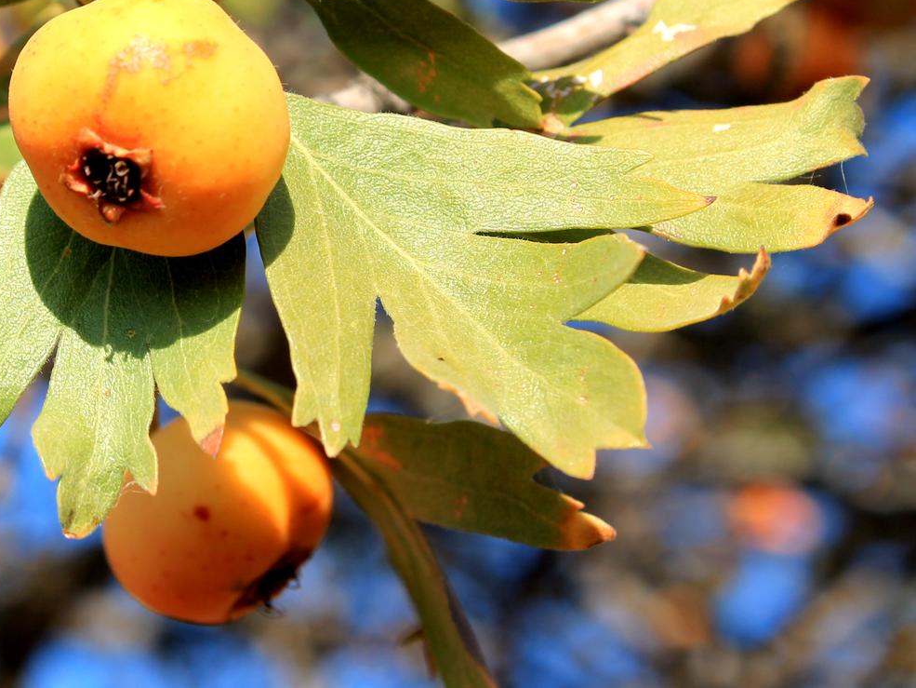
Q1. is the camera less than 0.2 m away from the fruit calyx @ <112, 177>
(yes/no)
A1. Yes.

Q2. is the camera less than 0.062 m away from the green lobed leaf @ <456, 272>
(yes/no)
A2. No.

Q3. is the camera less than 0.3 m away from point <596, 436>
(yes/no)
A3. Yes.

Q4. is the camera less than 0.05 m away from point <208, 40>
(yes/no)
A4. No.

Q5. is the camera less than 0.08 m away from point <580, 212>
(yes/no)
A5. No.

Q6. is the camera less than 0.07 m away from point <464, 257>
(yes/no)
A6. No.

